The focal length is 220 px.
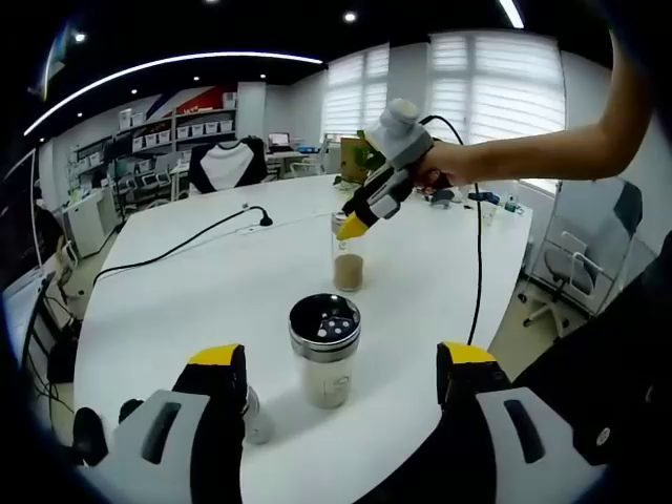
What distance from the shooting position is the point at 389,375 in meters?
0.230

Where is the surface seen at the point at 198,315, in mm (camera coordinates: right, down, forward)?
(-227, 104, 283)

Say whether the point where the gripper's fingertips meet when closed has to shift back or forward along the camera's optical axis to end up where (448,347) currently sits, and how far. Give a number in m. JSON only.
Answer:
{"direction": "back", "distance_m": 0.026}

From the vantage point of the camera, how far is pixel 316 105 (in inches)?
152.10

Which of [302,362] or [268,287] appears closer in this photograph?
[302,362]

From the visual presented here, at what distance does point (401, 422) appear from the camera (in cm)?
17.4

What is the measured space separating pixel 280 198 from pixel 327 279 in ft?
1.847

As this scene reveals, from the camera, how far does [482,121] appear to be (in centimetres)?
173.7

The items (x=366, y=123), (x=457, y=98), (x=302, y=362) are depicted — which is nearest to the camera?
(x=302, y=362)

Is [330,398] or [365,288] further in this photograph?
[365,288]

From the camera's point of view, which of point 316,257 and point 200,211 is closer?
point 316,257

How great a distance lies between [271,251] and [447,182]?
0.380 m

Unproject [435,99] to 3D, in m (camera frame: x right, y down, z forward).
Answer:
(1.121, -1.836, 2.065)

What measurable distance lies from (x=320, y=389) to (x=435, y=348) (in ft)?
0.584

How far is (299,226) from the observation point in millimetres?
608

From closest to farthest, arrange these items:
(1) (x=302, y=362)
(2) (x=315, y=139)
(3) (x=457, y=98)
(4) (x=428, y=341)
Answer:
(1) (x=302, y=362) → (4) (x=428, y=341) → (3) (x=457, y=98) → (2) (x=315, y=139)

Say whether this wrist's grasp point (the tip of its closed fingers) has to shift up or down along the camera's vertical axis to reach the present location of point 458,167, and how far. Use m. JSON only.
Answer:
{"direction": "up", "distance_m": 0.149}

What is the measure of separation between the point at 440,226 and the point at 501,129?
78.36 inches

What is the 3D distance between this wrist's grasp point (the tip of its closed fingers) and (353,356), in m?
0.047

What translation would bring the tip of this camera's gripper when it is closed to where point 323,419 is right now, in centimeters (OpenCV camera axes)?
(-1.7, 12.4, 5.3)

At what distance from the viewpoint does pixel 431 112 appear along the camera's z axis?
2.189 meters

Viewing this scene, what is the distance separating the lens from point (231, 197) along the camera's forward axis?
85.2cm

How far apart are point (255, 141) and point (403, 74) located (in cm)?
249.7

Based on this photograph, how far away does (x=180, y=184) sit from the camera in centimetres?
299.1

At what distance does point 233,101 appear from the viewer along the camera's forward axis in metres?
3.644

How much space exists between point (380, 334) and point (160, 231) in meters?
0.717

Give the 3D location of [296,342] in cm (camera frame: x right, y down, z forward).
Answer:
(-3.2, 6.5, 14.2)
